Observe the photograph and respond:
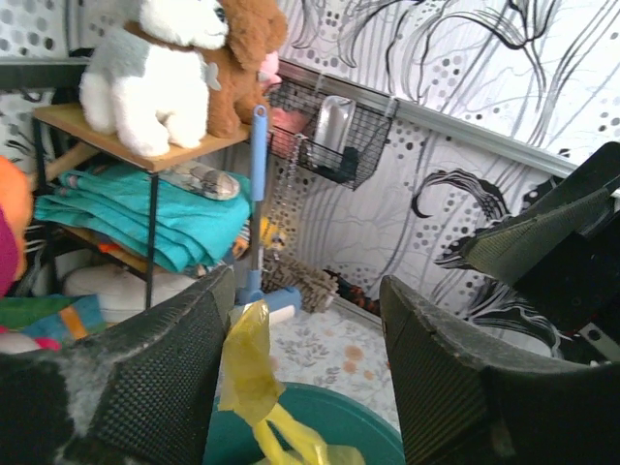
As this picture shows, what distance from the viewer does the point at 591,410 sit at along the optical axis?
43mm

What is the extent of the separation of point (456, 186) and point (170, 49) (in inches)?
22.70

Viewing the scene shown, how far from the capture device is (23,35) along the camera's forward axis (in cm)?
47.1

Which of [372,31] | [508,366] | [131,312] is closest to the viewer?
[508,366]

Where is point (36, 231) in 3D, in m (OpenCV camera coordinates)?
(-0.438, -0.012, 0.596)

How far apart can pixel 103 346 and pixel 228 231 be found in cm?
51.3

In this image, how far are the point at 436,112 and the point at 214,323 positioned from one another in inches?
27.68

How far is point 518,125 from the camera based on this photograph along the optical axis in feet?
2.190

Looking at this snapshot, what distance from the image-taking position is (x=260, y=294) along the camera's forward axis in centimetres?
71.7

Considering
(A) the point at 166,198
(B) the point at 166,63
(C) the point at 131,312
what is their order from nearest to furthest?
(B) the point at 166,63 < (A) the point at 166,198 < (C) the point at 131,312

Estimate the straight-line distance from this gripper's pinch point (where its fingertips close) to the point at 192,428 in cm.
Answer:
6.7

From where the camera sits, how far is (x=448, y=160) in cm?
74.9

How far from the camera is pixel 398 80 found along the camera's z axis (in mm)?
731

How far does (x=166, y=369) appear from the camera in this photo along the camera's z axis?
83 mm

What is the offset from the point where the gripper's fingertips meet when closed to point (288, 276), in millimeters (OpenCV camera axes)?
(-46, 70, 698)

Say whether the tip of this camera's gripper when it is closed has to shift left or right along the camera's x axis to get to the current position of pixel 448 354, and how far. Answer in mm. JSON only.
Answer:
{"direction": "right", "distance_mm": 30}

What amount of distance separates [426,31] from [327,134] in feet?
0.850

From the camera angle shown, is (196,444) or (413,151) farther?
(413,151)

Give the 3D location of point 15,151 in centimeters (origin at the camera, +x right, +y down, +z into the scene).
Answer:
(-41.2, -12.2, 52.1)

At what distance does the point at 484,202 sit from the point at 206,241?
54.4cm

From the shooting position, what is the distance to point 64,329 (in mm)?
563

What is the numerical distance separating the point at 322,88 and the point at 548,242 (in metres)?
0.635

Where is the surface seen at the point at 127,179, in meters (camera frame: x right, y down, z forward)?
(-0.283, -0.091, 0.581)

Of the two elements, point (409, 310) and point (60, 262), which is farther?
point (60, 262)

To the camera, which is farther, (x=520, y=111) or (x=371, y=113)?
(x=371, y=113)

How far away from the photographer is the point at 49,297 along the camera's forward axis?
1.915 ft

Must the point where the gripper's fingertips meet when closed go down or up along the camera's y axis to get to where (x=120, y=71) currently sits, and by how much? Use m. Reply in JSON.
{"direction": "up", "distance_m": 0.203}
